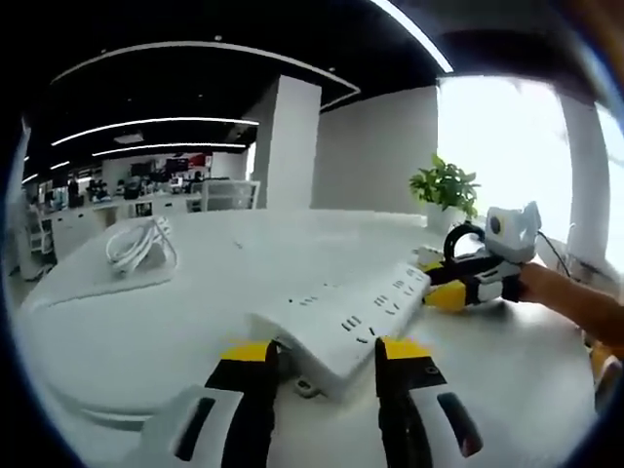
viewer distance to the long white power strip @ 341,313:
4.8 inches
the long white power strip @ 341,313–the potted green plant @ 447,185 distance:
34.9 inches
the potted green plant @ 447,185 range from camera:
29.9 inches
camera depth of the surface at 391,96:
85.2 inches
